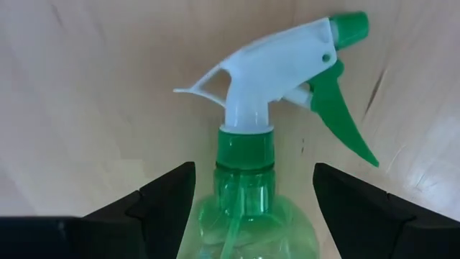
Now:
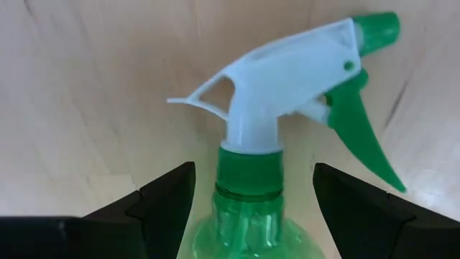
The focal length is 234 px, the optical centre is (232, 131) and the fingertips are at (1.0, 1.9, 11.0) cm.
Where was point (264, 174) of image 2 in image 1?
[257, 151]
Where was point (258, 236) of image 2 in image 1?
[253, 204]
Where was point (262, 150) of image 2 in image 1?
[255, 130]
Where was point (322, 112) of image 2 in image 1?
[305, 98]
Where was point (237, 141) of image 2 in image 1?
[233, 124]
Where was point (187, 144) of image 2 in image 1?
[192, 130]
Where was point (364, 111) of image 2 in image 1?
[342, 97]
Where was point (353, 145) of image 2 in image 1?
[335, 129]
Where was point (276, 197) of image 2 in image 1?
[268, 170]
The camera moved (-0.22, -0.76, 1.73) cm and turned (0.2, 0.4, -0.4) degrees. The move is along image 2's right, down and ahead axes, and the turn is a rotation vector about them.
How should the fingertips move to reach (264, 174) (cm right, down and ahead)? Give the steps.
In image 1: (257, 151)
Lens distortion: small
With the camera's turn undone = (257, 151) rotated by (-0.2, -0.4, 0.4) degrees = (255, 152)
Disparity in y = 152 - 174 = -22 px
Pixels from centre = 152 - 131 = 21 px
Depth = (focal length * move down - pixels from centre * move ahead) / disparity = (234 * (-0.76) - 21 * 1.73) / (-22) = (-177.84 - 36.33) / (-22) = -214.17 / (-22) = 9.7 cm
Right of the camera = (x - centre x) * depth / focal length = (264 - 232) * 9.7 / 234 = 1.3 cm
Down from the camera = (y - centre y) * depth / focal length = (174 - 131) * 9.7 / 234 = 1.8 cm
From the fingertips = (right, down, depth) - fingertips = (1.3, 1.8, 9.7) - (1.0, 1.9, 11.0) = (0.3, -0.1, -1.3) cm
Between the fingers? yes
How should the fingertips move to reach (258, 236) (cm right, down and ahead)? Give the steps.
In image 1: (253, 204)
Lens distortion: small
With the camera's turn undone = (253, 204) rotated by (-0.2, -0.4, 0.4) degrees = (251, 205)
Disparity in y = 205 - 236 = -31 px
Pixels from centre = 205 - 131 = 74 px
Depth = (focal length * move down - pixels from centre * move ahead) / disparity = (234 * (-0.76) - 74 * 1.73) / (-31) = (-177.84 - 128.02) / (-31) = -305.86 / (-31) = 9.9 cm
Right of the camera = (x - centre x) * depth / focal length = (258 - 232) * 9.9 / 234 = 1.1 cm
Down from the camera = (y - centre y) * depth / focal length = (236 - 131) * 9.9 / 234 = 4.4 cm
From the fingertips = (right, down, depth) - fingertips = (1.1, 4.4, 9.9) - (1.0, 1.9, 11.0) = (0.1, 2.5, -1.1) cm
Between the fingers? no
